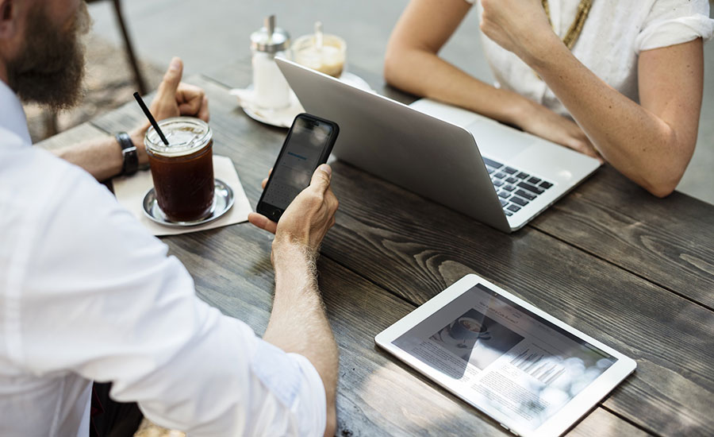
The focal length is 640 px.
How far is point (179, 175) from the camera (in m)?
1.027
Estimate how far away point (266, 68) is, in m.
1.349
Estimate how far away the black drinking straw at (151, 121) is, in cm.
99.6
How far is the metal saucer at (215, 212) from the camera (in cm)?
110.1
